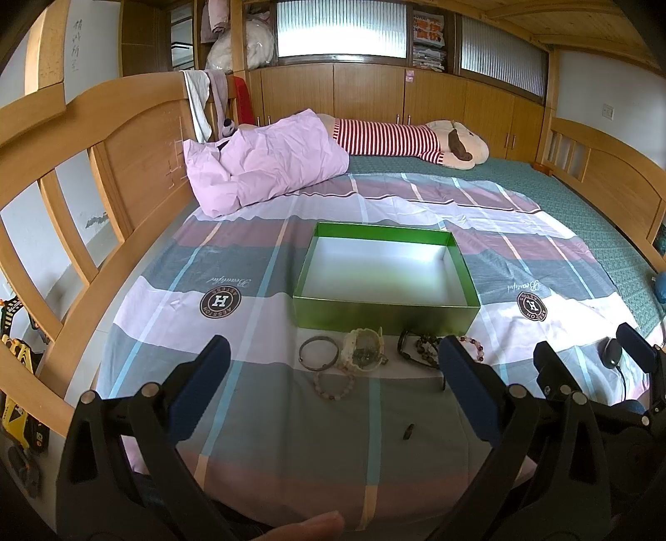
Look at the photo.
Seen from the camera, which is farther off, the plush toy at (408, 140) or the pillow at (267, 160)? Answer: plush toy
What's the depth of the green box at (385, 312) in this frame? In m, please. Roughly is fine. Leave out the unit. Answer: 0.35
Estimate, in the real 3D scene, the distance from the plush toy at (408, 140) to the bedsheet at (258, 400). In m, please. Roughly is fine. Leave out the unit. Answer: 1.21
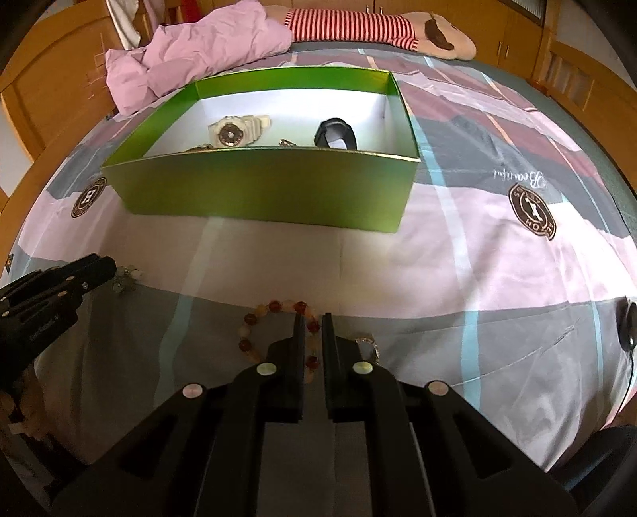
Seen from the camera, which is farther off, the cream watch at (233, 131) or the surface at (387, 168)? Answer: cream watch at (233, 131)
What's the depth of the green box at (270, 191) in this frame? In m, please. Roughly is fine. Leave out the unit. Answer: 0.17
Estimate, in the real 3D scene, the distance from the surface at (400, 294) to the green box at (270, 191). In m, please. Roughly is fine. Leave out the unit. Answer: 0.12
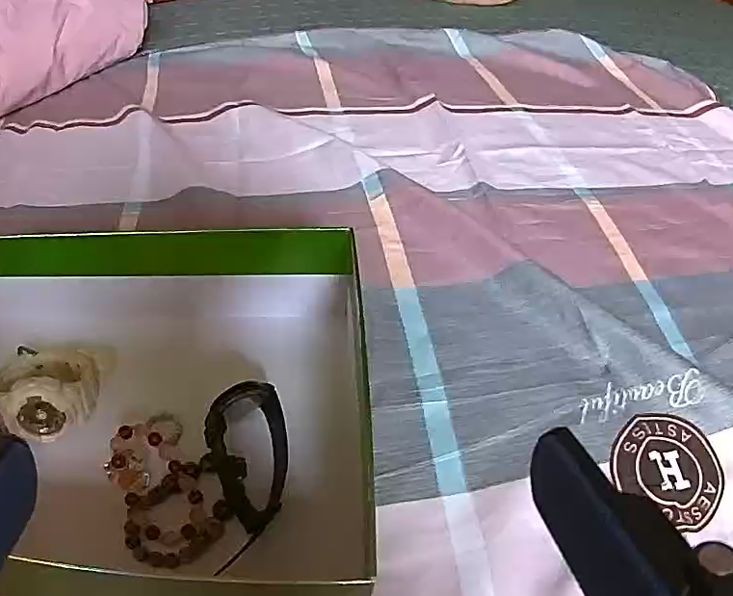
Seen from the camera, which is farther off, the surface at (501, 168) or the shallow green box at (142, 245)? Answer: surface at (501, 168)
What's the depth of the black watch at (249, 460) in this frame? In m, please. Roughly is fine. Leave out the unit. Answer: 0.31
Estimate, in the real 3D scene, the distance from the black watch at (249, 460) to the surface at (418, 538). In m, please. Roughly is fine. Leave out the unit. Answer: 0.10
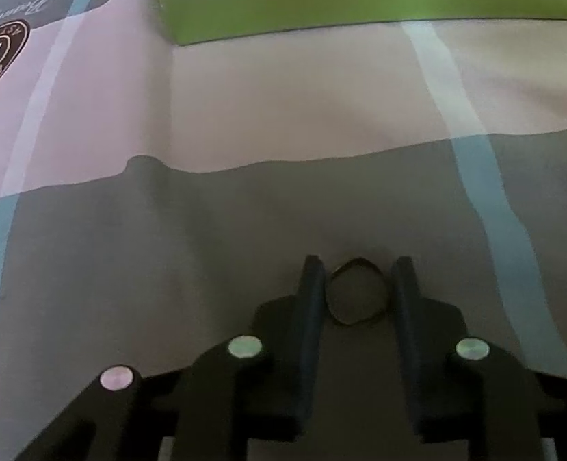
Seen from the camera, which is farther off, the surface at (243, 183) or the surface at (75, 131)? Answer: surface at (75, 131)
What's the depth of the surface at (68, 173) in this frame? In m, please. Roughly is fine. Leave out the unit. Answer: 0.16
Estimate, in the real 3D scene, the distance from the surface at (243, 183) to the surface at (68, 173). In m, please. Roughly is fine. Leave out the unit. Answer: 0.08
